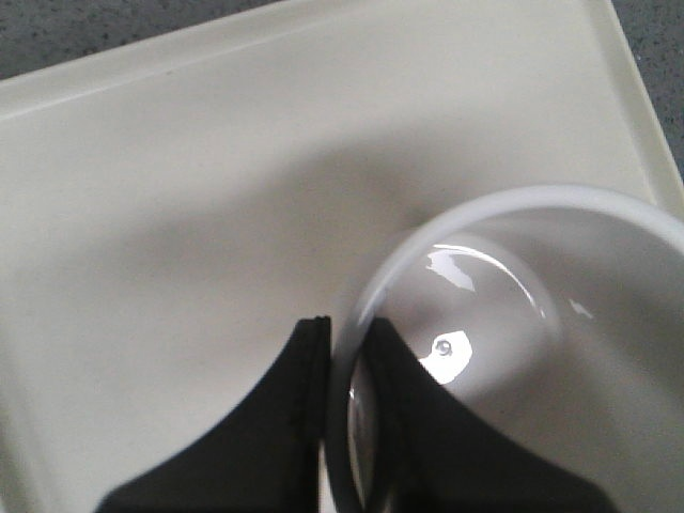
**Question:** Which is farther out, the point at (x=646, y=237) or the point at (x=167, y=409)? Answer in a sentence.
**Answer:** Given the point at (x=646, y=237) and the point at (x=167, y=409), the farther one from the lens is the point at (x=167, y=409).

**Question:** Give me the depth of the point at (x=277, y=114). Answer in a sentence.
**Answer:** The distance from the camera to the point at (x=277, y=114) comes out to 217 millimetres.

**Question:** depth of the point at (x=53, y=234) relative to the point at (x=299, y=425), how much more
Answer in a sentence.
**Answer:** The extra depth of the point at (x=53, y=234) over the point at (x=299, y=425) is 125 millimetres.

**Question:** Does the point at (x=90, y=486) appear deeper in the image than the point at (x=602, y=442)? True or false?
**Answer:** True.

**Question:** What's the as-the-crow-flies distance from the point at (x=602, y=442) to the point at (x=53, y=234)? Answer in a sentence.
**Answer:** The vector from the point at (x=602, y=442) to the point at (x=53, y=234) has a length of 196 millimetres.

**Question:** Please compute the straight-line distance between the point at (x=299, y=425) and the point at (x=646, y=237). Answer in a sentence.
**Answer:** The segment joining the point at (x=299, y=425) and the point at (x=646, y=237) has a length of 89 millimetres.

